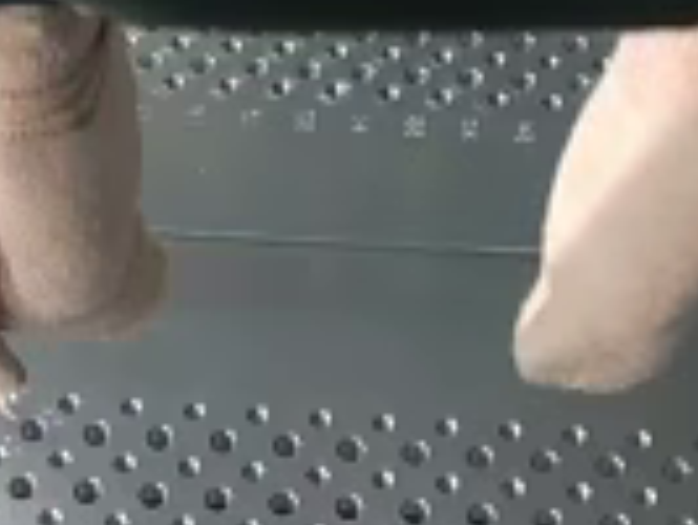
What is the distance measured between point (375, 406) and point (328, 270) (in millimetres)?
56

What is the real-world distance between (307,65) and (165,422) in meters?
0.164

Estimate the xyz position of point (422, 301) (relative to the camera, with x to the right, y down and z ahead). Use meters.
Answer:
(0.025, 0.013, 0.543)

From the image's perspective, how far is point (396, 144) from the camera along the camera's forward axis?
0.584m

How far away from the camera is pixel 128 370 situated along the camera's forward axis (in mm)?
521

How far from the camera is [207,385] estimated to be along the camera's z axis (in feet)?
1.704

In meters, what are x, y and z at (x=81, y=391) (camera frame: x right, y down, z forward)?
(-0.087, 0.042, 0.516)

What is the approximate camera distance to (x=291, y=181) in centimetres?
57.1

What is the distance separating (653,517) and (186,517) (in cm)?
14.3

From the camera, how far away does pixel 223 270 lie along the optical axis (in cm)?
54.7

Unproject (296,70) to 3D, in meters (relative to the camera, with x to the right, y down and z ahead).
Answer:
(-0.020, -0.073, 0.604)

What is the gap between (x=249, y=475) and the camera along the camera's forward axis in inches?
19.73

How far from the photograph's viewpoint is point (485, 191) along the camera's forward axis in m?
0.573

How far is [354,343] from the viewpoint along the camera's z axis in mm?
532

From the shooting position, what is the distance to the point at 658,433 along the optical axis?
51.8 cm
